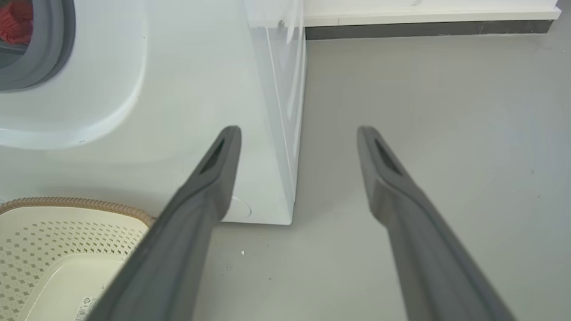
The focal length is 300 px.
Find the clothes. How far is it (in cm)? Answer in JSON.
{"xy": [10, 21], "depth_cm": 33.6}
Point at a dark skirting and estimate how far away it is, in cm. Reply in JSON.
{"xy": [426, 28], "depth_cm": 83.6}
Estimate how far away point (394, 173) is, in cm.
8.8
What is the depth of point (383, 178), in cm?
8.7
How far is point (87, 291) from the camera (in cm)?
45.4
